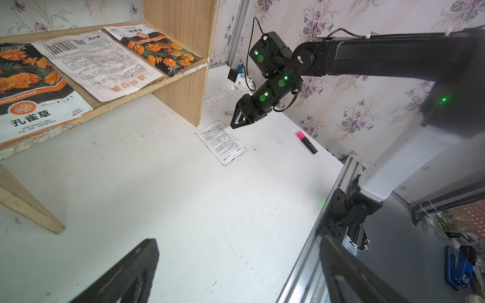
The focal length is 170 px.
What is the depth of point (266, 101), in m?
0.418
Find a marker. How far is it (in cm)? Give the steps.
Location: (300, 135)
Endpoints: (297, 132), (315, 152)
Apparent size = sqrt((315 - 297)**2 + (152 - 132)**2) = 27 px
Physical size ~ 10.5 cm
Depth = focal length * physical size / apparent size = 170 * 10.5 / 27 = 66.1 cm
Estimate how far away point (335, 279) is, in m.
0.084
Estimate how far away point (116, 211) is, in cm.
36.1
